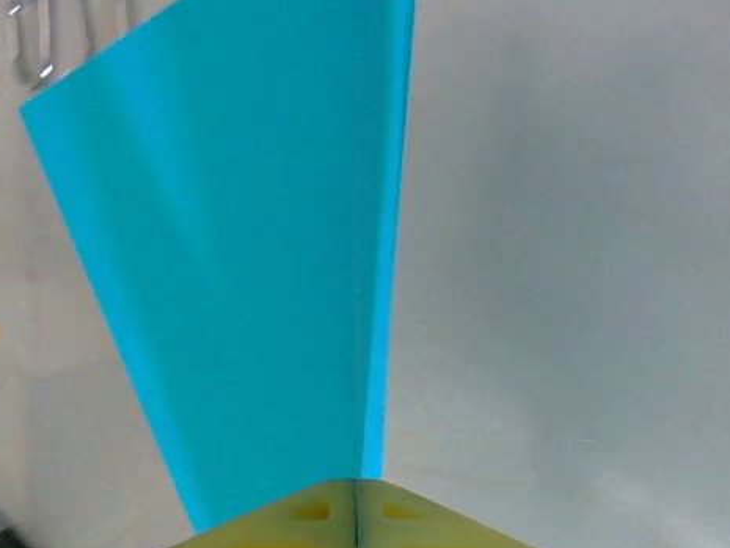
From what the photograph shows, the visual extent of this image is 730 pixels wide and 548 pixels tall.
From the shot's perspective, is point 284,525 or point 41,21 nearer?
point 284,525

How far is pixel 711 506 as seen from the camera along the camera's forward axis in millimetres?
157

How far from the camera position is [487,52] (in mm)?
170

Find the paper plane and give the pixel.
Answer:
(242, 226)

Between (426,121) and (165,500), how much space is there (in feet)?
0.79

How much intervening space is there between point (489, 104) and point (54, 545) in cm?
42.4

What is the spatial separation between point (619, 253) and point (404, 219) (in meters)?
0.07

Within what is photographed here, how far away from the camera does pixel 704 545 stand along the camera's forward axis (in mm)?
160

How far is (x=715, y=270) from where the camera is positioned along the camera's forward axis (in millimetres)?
147

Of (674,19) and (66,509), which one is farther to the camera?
(66,509)

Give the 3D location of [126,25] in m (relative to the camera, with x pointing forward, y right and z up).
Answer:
(0.259, -0.101, 0.105)

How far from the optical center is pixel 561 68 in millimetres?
159

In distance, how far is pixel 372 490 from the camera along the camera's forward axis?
0.09 meters

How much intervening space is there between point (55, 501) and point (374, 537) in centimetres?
40.9

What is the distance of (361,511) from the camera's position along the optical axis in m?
0.08

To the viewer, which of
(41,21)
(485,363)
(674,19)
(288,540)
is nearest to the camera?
(288,540)

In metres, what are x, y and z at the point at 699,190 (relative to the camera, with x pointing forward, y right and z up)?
(0.146, 0.078, 0.019)

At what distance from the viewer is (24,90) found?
317 millimetres
